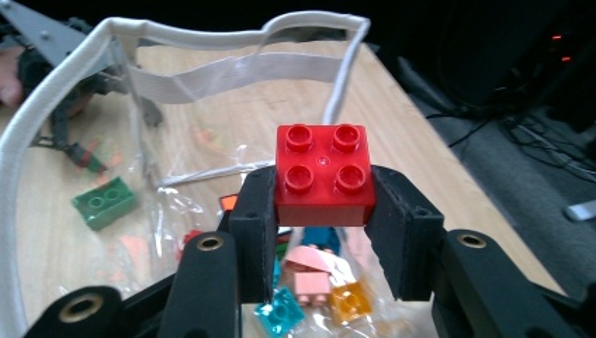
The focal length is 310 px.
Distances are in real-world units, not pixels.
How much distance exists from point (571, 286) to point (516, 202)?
0.363m

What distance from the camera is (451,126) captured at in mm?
1596

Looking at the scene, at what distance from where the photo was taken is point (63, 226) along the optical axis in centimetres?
30.0

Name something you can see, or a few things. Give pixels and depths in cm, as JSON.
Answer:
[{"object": "red four-stud brick", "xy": [324, 171], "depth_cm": 9.4}]

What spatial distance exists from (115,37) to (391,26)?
161.4cm

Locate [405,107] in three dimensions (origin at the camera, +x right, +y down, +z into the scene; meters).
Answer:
(0.184, -0.105, 0.516)

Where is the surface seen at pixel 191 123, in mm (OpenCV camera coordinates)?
(-141, -63, 411)

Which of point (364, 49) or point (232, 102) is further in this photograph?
point (364, 49)

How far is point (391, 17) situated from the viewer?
151.4 centimetres

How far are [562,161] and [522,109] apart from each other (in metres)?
0.405

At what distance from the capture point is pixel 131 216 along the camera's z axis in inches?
12.52

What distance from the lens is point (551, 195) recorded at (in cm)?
141.0

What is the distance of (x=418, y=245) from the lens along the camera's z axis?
0.069m

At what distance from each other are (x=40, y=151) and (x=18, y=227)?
9.6 centimetres

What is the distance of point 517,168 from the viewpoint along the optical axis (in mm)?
1482

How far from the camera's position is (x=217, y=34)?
0.594 ft

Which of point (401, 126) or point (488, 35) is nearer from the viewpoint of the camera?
point (401, 126)

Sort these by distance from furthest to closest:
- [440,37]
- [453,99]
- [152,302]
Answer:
[453,99] > [440,37] > [152,302]
